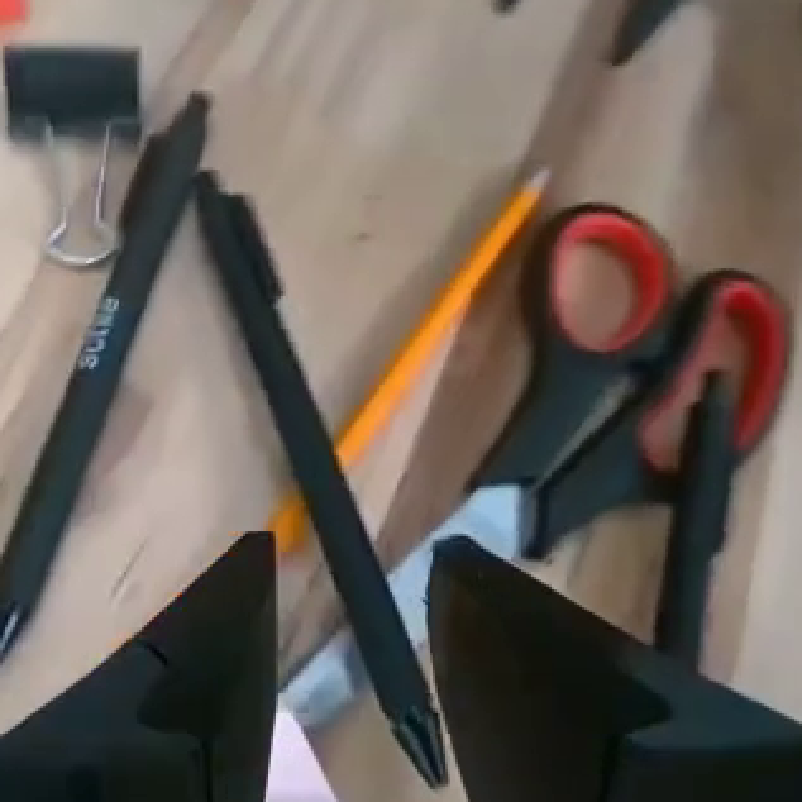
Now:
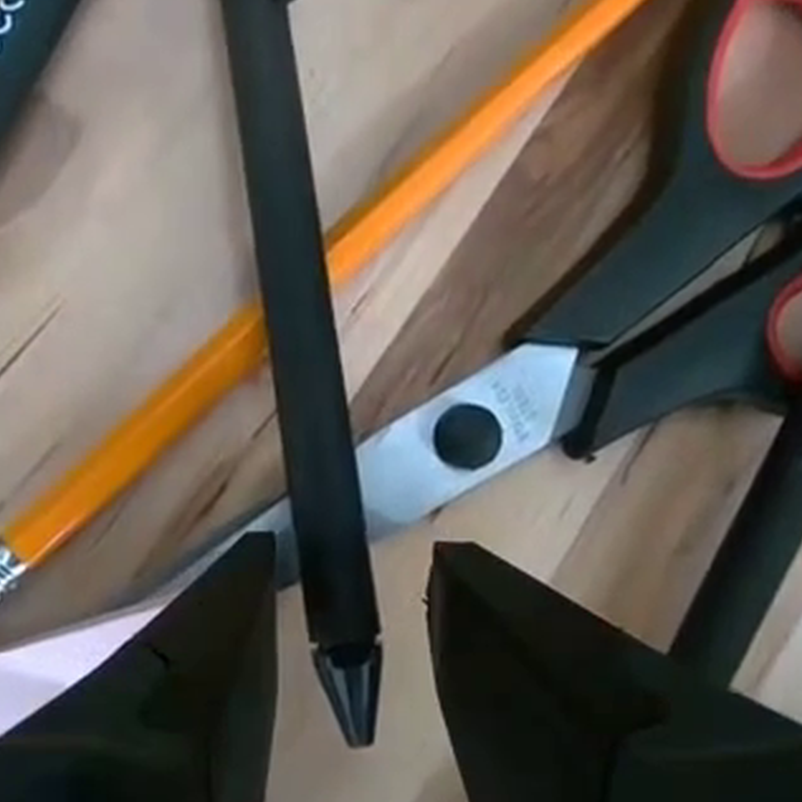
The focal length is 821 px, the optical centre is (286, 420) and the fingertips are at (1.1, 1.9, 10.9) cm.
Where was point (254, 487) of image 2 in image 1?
[319, 623]
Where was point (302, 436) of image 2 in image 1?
[345, 567]
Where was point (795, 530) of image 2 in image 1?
[700, 581]
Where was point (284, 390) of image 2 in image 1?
[326, 537]
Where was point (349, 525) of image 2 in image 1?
[391, 622]
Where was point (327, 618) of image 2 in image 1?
[392, 695]
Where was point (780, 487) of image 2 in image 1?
[682, 554]
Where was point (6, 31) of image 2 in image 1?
[101, 348]
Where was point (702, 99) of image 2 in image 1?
[553, 307]
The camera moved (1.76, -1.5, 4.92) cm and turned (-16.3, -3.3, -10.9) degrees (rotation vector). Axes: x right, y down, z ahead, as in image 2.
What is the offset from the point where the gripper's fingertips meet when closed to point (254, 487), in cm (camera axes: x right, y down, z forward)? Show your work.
In image 1: (319, 623)
Lens distortion: small
Corrected for the turn = (319, 623) rotated by (16.3, 3.3, 10.9) degrees = (349, 394)
Shift in x = 349 - 254 = 95 px
Pixels from centre = 349 - 286 = 63 px
Depth = (focal length * move right - pixels from centre * move ahead) / shift = (821 * 1.76 - 63 * 4.92) / 95 = (1444.96 - 309.96) / 95 = 1135 / 95 = 11.9 cm
Right of the camera = (x - centre x) * depth / focal length = (254 - 286) * 11.9 / 821 = -0.5 cm
Down from the camera = (y - centre y) * depth / focal length = (487 - 420) * 11.9 / 821 = 1.0 cm
Offset = (right, down, depth) - fingertips = (-0.5, 1.0, 11.9) - (1.1, 1.9, 10.9) = (-1.6, -0.9, 1.0) cm
If I closed now, would that point be between the fingertips? maybe
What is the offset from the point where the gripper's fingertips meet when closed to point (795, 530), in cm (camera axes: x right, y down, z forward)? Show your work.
In image 1: (700, 581)
Lens distortion: small
Corrected for the turn = (700, 581) rotated by (16.3, 3.3, 10.9) degrees = (732, 428)
Shift in y = 428 - 530 = -102 px
Pixels from centre = 428 - 420 = 8 px
Depth = (focal length * move down - pixels from centre * move ahead) / shift = (821 * (-1.5) - 8 * 4.92) / (-102) = (-1231.5 - 39.36) / (-102) = -1270.86 / (-102) = 12.5 cm
Right of the camera = (x - centre x) * depth / focal length = (795 - 286) * 12.5 / 821 = 7.7 cm
Down from the camera = (y - centre y) * depth / focal length = (530 - 420) * 12.5 / 821 = 1.7 cm
Offset = (right, down, depth) - fingertips = (7.7, 1.7, 12.5) - (1.1, 1.9, 10.9) = (6.6, -0.2, 1.6) cm
If I closed now, would that point be between the fingertips? no
